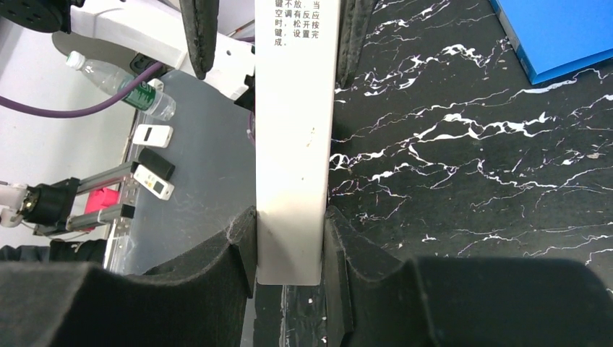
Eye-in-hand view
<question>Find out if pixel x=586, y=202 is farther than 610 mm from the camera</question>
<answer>no</answer>
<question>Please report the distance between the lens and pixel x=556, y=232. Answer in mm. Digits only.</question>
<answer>312</answer>
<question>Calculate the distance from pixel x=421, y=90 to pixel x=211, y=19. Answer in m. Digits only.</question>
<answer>0.39</answer>
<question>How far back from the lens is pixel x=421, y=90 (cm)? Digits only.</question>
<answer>44</answer>
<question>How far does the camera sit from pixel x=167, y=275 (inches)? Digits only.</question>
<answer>3</answer>
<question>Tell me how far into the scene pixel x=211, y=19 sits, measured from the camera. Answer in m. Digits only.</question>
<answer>0.11</answer>
